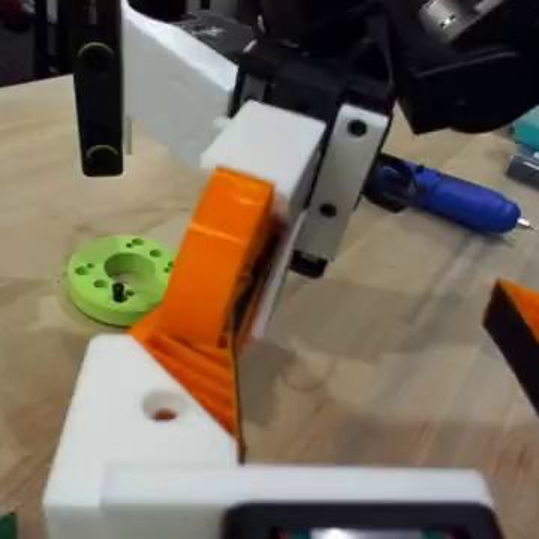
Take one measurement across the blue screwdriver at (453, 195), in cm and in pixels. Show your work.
Actual size ~ 4.5 cm
Edge pixels: (446, 218), (459, 178)
Size in pixels = sqrt((459 - 446)**2 + (218 - 178)**2) = 42 px
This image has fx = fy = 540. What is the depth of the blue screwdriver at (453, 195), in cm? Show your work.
Distance from the camera = focal length * actual size / size in pixels = 540 * 4.5 / 42 = 57.9 cm
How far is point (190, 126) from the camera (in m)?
0.260
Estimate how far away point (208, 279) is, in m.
0.131
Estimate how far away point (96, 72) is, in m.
0.272
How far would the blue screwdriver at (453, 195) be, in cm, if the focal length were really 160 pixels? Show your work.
Distance from the camera = focal length * actual size / size in pixels = 160 * 4.5 / 42 = 17.1 cm
